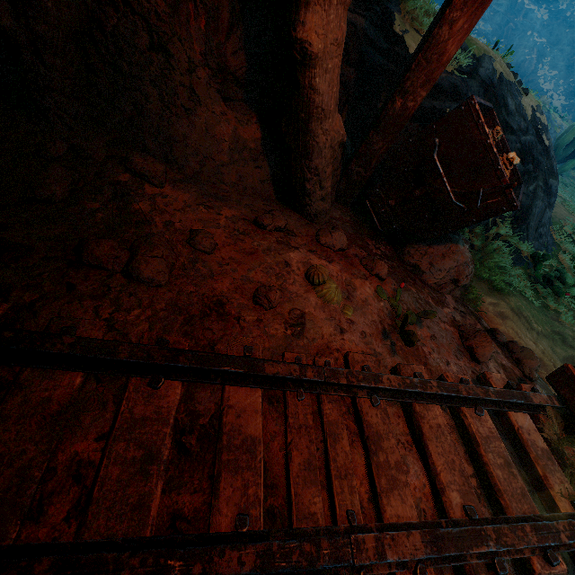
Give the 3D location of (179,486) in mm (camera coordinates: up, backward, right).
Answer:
(-800, -1156, -435)

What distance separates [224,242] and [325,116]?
1.21 meters

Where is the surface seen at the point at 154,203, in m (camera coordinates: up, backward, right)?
(0.60, -2.06, -0.95)

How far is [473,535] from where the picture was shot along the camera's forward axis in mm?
1297

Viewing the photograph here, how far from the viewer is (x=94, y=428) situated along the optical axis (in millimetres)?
1193

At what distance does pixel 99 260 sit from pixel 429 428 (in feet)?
6.93

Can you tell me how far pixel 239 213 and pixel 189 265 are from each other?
2.13ft

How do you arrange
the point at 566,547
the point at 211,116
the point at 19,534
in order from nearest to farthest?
the point at 19,534, the point at 566,547, the point at 211,116

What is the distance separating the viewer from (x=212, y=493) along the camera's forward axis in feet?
3.80

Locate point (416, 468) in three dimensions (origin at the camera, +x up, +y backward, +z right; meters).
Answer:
(-0.99, -1.57, 0.70)

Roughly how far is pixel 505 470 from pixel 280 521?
1.40 metres

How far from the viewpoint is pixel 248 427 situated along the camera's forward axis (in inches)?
53.2

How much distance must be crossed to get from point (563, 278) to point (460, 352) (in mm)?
5031

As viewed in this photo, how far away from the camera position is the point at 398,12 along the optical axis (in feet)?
12.5

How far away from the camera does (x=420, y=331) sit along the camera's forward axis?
247 cm

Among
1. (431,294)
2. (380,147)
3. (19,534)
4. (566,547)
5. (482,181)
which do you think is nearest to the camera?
(19,534)

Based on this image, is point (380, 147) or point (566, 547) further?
point (380, 147)

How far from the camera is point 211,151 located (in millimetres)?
2344

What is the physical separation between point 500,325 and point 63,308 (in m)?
4.14

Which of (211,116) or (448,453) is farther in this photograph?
(211,116)

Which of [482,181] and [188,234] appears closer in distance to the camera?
[188,234]

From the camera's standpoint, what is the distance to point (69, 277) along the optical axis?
1.53m

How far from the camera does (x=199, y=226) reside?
6.72 ft
